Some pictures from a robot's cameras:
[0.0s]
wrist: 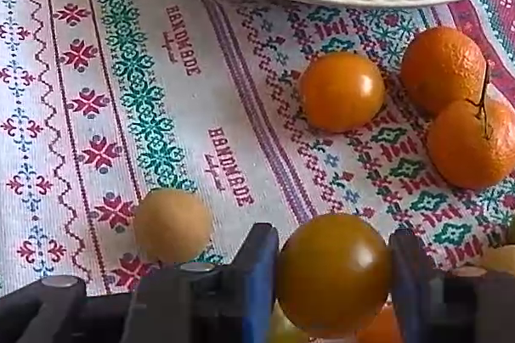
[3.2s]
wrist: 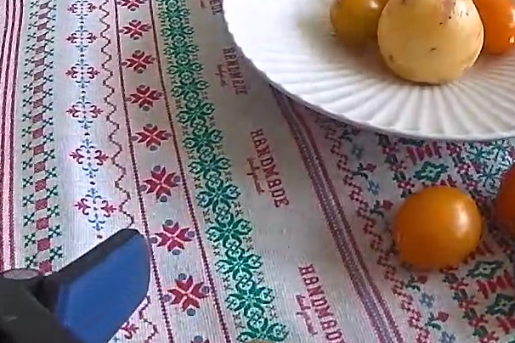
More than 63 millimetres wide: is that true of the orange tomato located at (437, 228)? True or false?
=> false
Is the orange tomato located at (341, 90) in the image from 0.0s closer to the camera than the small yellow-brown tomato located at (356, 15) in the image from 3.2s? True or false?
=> true
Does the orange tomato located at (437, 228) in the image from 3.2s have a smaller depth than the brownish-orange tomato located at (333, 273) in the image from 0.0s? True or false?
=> false
